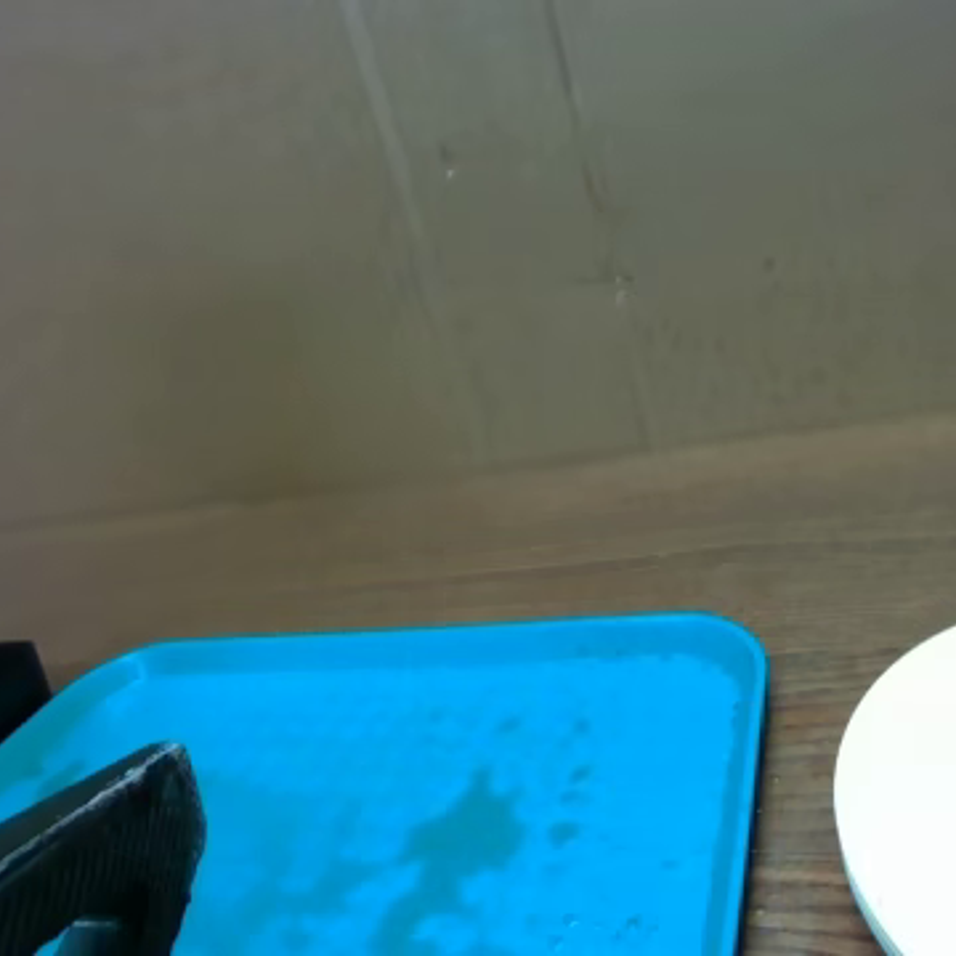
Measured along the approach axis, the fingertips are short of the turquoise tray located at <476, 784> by 208 millimetres.
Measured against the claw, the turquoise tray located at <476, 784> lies left.
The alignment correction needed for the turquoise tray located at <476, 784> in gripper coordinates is 58 millimetres left and 202 millimetres down.
